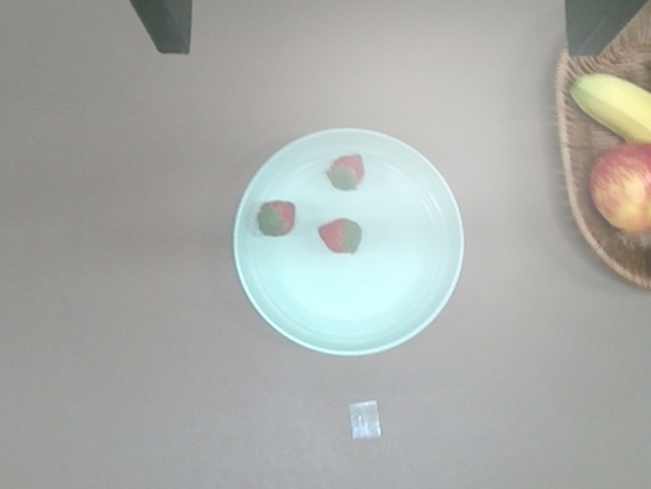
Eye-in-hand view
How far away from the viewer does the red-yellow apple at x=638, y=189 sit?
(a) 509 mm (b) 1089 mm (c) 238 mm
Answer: a
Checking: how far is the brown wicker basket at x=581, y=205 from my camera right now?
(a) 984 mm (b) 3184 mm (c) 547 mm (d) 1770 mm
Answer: c
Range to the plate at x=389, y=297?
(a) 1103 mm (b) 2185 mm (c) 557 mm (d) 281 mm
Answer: c
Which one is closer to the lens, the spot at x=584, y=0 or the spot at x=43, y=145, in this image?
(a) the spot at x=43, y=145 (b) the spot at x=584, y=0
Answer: b
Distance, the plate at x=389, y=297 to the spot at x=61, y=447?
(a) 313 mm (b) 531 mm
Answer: a
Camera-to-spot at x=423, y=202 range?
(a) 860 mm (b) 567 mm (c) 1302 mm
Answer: b
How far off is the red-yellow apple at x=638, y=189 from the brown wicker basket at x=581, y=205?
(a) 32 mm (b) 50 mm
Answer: b
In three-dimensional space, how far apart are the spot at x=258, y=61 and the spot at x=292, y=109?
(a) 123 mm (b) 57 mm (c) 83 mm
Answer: b
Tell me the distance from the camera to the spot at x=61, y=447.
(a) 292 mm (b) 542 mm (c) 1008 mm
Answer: b
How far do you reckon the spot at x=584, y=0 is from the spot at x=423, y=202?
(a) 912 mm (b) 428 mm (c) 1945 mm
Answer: b
